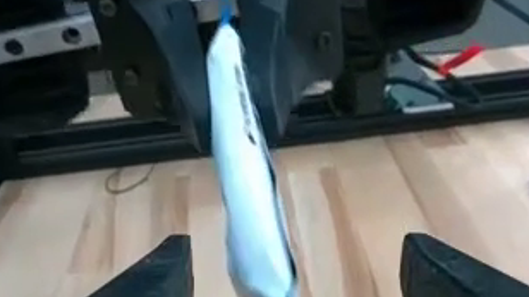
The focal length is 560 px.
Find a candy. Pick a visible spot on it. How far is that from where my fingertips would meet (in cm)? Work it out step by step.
Where the fingertips would meet: at (312, 264), depth ≈ 10.9 cm
Candy: at (248, 191), depth ≈ 11.0 cm
Forward = object depth - fingertip depth = 11.0 - 10.9 = 0.1 cm
Right of the fingertips ≈ -1.3 cm
Down from the fingertips ≈ -1.4 cm
Straight-line distance = sqrt(forward^2 + right^2 + down^2) = sqrt(0.1^2 + (-1.3)^2 + (-1.4)^2) = 1.9 cm
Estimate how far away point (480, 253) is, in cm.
38.7
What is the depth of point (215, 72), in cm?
12.7
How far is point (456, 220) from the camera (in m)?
0.42
